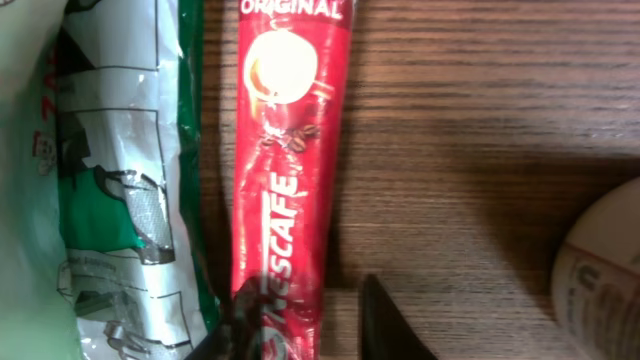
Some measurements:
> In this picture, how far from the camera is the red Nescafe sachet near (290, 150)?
8.3 centimetres
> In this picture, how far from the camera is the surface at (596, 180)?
9.5 centimetres
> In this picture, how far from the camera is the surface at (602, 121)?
9.1 centimetres
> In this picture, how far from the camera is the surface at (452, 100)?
9.1 centimetres
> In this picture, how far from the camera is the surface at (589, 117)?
9.1 centimetres
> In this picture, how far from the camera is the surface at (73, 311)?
9.2 centimetres
